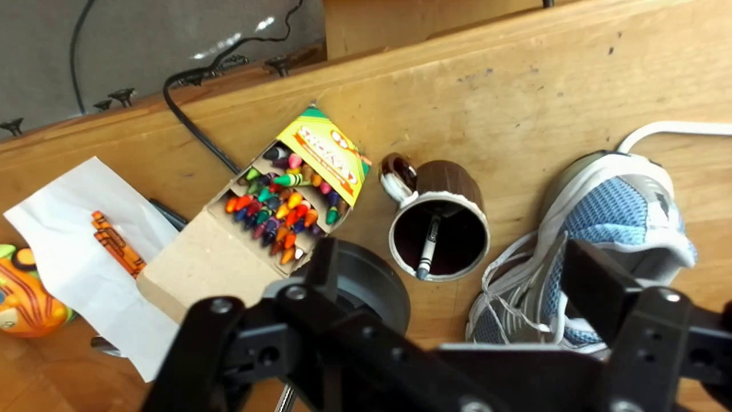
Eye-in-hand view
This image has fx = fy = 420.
1. Suppose I rotate this shot 90° counterclockwise to make it portrait. Will the grey-tipped crayon sit higher or lower in the frame than the blue-and-grey running shoe?
lower
2. If y increases upward from the bottom of the image, is the y of the brown mug minus the y of the grey-tipped crayon positive or negative?
positive
3. Would sliding the blue-and-grey running shoe a little rightward in the image bring it nearer to the brown mug?
no
4. After mirroring the image top-to-bottom, which would appear higher, the brown mug or the grey-tipped crayon?
the grey-tipped crayon
